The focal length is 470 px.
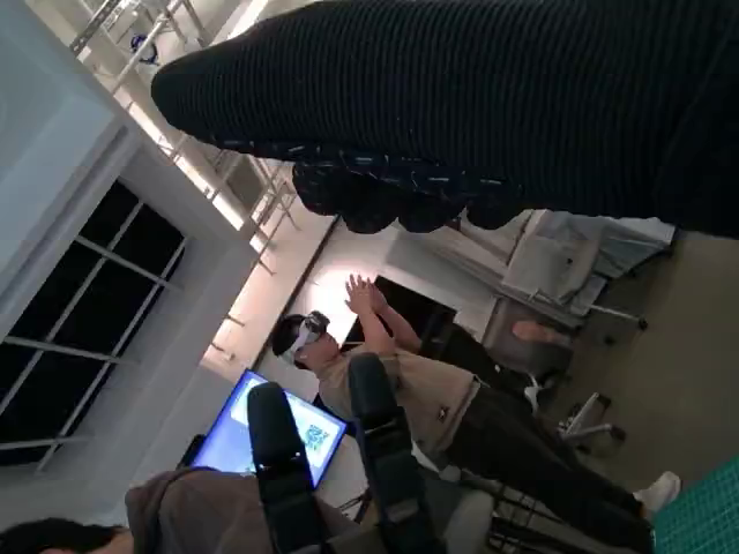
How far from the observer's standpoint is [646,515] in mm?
1661

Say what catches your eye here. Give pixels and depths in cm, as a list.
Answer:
- person (404,392): 167.9 cm

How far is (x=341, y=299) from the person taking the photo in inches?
181.96
